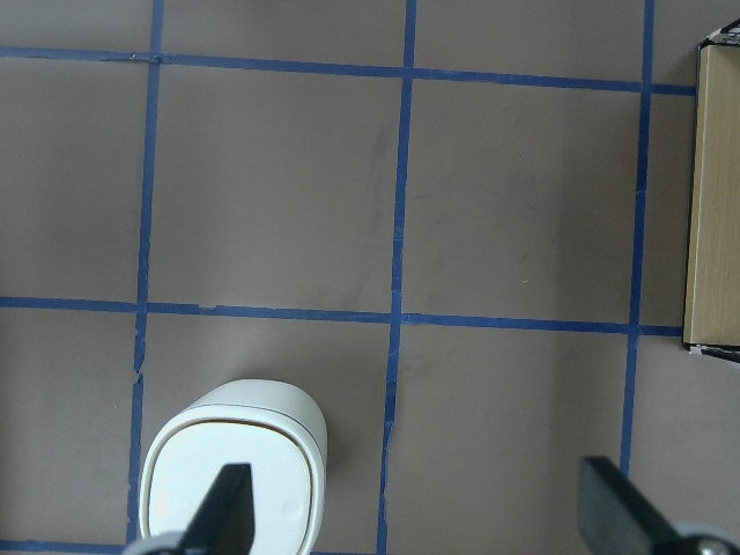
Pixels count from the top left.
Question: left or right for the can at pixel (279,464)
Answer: To center on the can at pixel (279,464), the arm must translate left.

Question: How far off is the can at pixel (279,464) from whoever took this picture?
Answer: The can at pixel (279,464) appears at a camera distance of 0.385 m.

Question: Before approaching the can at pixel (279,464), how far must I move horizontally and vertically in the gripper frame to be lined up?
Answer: The in-plane displacement from the gripper axis to the can at pixel (279,464) amounts to 0.080 m left and 0.097 m down.

